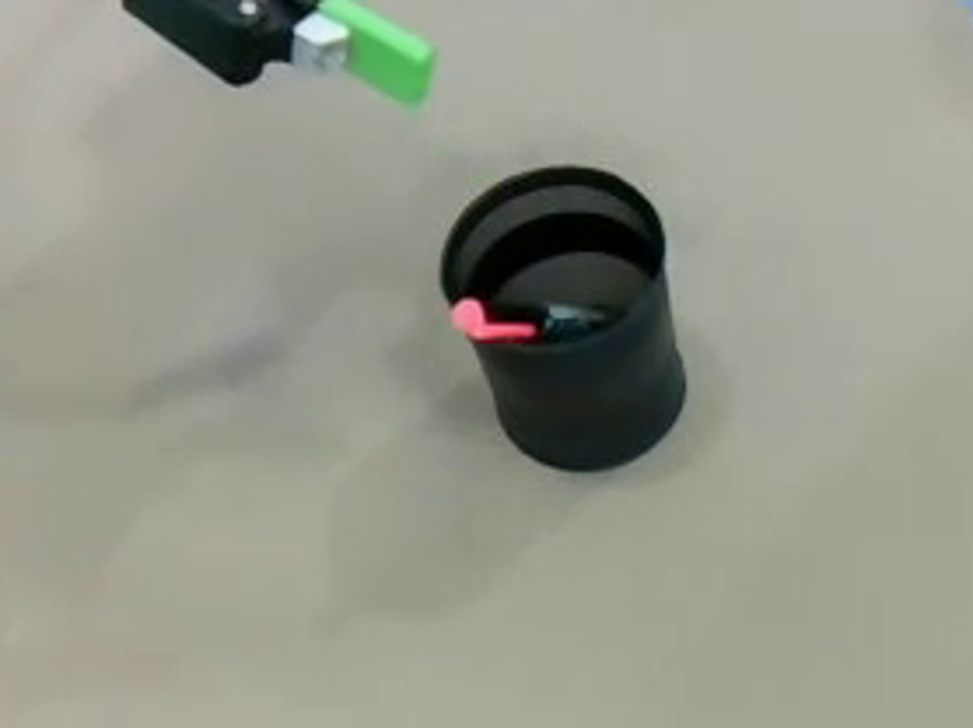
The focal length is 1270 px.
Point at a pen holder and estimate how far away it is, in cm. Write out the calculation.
Pixel: (558, 239)
Edge pixels: (540, 169), (583, 471)
Size in the image = √((583 - 540)² + (471 - 169)²) = 305 px
Physical size ≈ 12.3 cm
Depth = focal length × physical size / size in the image = 1270 × 12.3 / 305 = 51.2 cm
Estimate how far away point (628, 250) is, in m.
0.491
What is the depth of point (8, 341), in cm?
60.3
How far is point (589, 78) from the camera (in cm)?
61.5
